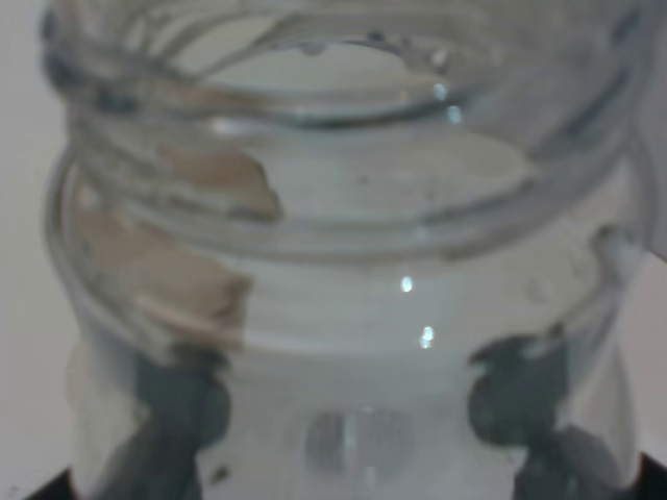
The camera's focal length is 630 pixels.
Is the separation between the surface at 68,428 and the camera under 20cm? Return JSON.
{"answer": false}

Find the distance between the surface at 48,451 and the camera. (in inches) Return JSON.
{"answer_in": 10.5}

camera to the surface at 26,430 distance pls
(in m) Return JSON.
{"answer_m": 0.269}

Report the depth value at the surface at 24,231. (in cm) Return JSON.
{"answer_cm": 32.0}

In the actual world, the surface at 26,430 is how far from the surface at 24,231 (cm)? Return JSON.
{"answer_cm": 10.2}

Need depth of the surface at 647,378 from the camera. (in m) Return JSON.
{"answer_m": 0.341}

